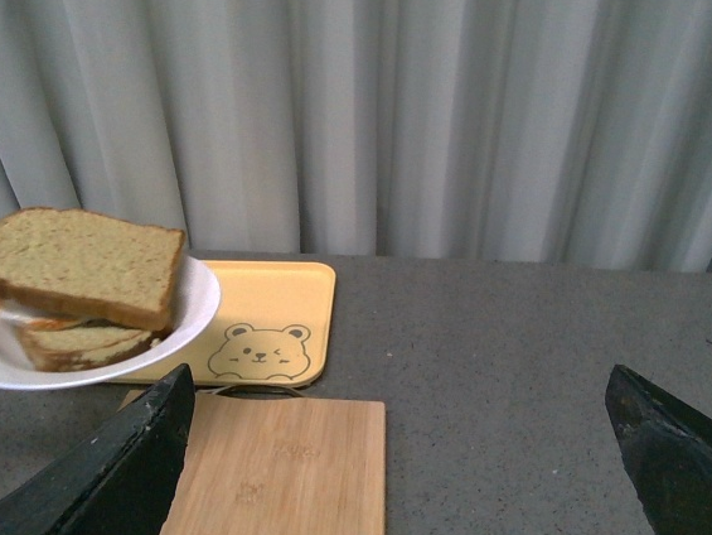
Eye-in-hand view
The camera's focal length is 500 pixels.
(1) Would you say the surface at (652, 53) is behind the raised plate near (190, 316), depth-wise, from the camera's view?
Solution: Yes.
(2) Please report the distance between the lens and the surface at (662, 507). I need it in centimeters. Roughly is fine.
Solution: Looks like 9 cm.
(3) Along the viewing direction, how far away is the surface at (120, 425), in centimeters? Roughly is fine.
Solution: 8 cm from the camera.
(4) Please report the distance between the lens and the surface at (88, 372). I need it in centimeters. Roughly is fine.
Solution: The camera is 35 cm from the surface at (88, 372).
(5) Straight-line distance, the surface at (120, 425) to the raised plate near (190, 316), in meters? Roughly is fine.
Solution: Approximately 0.34 m.
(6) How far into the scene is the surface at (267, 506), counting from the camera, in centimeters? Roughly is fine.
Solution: That's 36 cm.
